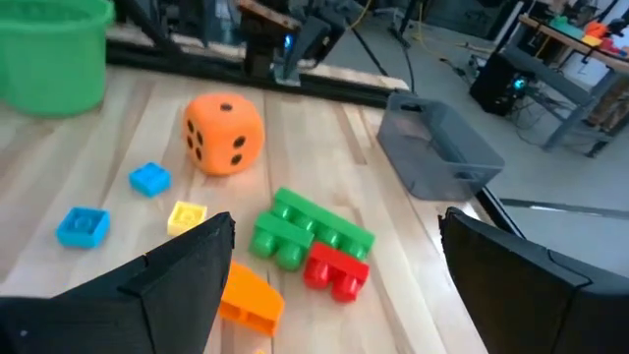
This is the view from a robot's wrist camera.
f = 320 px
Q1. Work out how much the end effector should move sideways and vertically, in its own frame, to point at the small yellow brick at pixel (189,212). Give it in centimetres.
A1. Left 14.1cm and down 10.1cm

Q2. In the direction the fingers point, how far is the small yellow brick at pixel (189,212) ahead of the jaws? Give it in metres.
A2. Roughly 0.205m

